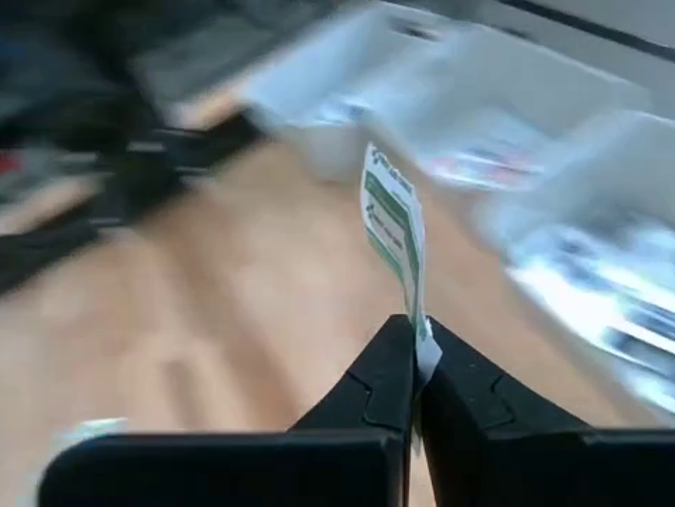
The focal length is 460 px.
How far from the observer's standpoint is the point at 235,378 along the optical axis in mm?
364

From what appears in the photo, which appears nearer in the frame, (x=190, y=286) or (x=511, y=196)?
(x=511, y=196)

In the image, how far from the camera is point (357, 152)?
1.464 feet

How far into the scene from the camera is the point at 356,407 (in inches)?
2.49

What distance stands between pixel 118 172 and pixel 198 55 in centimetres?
286.0

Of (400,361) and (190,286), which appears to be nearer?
(400,361)

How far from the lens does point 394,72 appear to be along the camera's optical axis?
41.8cm

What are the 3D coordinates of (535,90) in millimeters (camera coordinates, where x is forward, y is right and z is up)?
(391, 175, 144)

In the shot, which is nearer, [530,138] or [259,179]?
[530,138]

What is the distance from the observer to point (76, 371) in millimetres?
426

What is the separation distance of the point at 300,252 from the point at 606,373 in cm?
27.0

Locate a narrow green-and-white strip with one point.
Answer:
(393, 231)

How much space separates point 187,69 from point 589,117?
3.026 metres

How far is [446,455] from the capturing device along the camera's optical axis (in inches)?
2.85

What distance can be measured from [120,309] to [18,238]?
0.163 meters

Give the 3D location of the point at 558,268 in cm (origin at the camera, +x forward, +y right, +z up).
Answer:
(28.4, 14.3, -0.9)

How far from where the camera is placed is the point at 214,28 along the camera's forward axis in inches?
127.27

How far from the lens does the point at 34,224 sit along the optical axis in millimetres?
615
